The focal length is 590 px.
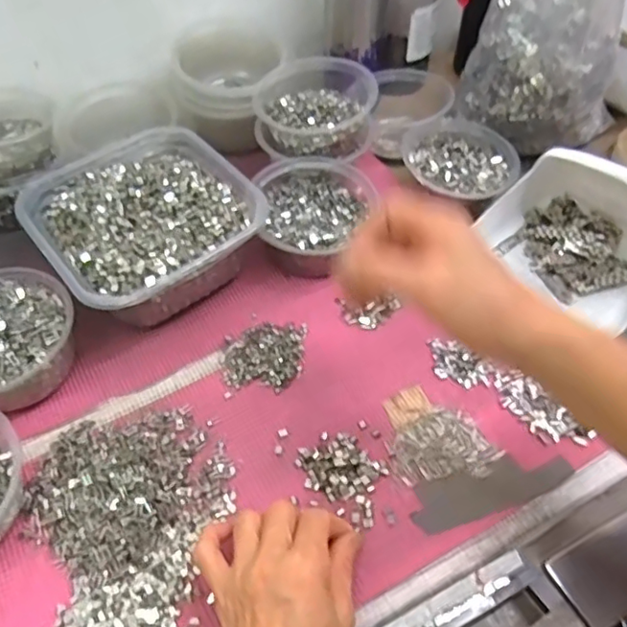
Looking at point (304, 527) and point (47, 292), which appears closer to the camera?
point (304, 527)

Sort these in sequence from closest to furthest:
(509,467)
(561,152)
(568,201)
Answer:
(509,467) < (561,152) < (568,201)

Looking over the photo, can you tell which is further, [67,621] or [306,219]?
[306,219]

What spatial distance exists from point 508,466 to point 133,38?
559mm

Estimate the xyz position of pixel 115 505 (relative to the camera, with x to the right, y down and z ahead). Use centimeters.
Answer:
(-13.7, 13.3, 40.7)

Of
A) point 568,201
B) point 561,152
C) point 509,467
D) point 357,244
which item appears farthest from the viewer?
point 568,201

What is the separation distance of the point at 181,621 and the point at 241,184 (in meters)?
0.337

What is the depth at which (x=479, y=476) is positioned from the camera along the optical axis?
1.402 ft

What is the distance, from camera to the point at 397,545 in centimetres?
39.8

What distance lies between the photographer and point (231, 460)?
0.434 m

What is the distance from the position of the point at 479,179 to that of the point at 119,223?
33.4 centimetres

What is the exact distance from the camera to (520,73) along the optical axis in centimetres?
55.7

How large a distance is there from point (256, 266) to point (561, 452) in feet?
0.976

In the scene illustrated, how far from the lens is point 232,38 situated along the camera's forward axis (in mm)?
595

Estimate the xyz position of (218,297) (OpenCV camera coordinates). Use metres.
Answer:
(-0.085, -0.014, 0.524)

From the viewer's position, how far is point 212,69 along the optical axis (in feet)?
2.027

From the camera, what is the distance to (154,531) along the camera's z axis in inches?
15.70

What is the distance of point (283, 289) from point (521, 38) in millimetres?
330

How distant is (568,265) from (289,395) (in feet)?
0.932

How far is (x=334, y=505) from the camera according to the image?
0.414 meters

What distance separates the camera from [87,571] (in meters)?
0.384

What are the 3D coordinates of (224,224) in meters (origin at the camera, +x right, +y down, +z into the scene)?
(-0.073, -0.073, 0.483)
